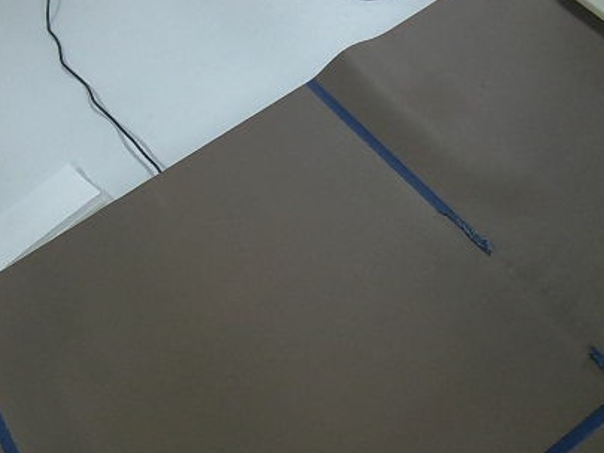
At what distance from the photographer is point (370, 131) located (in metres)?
0.656

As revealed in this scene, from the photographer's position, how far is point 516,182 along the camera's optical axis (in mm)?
612

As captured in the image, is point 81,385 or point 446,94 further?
point 446,94

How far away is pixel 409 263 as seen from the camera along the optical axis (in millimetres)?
581

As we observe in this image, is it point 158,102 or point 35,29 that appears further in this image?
point 35,29

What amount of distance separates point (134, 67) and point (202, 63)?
7.7cm

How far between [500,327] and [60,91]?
53.9cm

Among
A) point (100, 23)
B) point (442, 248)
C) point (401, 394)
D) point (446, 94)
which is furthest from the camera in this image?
point (100, 23)

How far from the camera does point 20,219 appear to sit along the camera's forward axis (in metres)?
0.702

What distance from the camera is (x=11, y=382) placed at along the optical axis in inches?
21.83

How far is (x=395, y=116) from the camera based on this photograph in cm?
66.3

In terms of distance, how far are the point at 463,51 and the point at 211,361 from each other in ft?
1.284

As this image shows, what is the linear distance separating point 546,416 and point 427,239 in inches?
6.71

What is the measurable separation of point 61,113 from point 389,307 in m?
0.435

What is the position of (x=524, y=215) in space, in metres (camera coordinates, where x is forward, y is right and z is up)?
(0.595, 0.187, 0.009)

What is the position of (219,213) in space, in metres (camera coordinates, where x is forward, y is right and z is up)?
(0.623, -0.074, 0.011)

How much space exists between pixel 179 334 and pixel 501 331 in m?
0.257

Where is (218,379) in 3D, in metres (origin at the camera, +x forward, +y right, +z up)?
(0.540, -0.066, -0.121)

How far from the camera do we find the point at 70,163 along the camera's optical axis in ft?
2.393

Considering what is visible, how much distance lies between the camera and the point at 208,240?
60.9 centimetres

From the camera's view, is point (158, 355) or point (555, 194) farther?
point (555, 194)

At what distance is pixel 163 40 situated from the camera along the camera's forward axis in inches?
31.59

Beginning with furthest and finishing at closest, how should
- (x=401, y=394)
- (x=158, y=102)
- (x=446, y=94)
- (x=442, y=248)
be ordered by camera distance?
(x=158, y=102) > (x=446, y=94) > (x=442, y=248) > (x=401, y=394)
